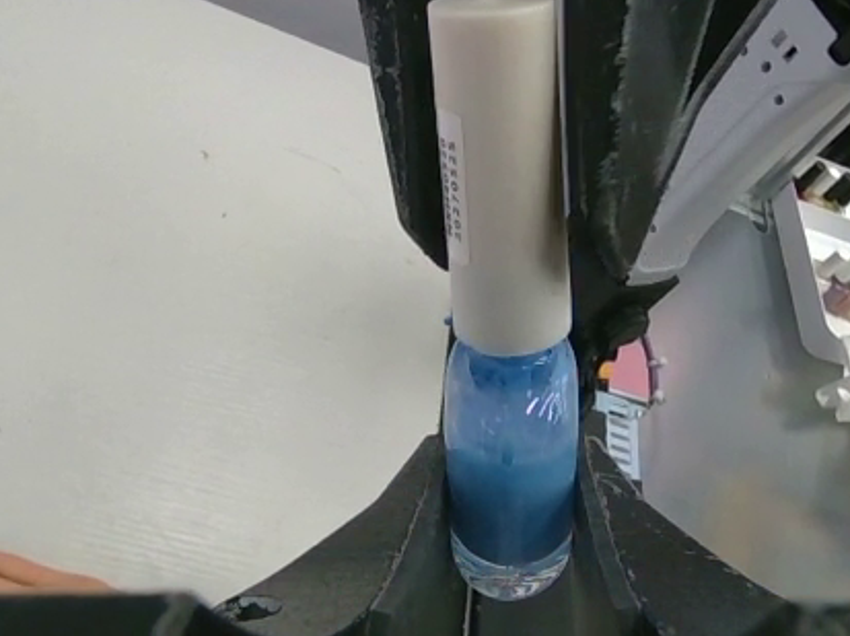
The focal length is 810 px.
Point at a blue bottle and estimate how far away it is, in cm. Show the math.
Location: (511, 373)
Opposite edges: (451, 297), (568, 292)
Span in the image = √((568 − 451)² + (297 − 292)²) = 117 px
Real span ≈ 1.6 cm
Depth = focal length × real span / span in the image = 810 × 1.6 / 117 = 11.1 cm
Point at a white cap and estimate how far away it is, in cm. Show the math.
Location: (492, 38)
Opposite edges: (442, 175), (558, 169)
Span in the image = √((558 − 442)² + (175 − 169)²) = 116 px
Real span ≈ 1.3 cm
Depth = focal length × real span / span in the image = 810 × 1.3 / 116 = 9.1 cm
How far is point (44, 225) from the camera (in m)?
0.522
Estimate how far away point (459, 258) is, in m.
0.102
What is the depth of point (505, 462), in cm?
11.7
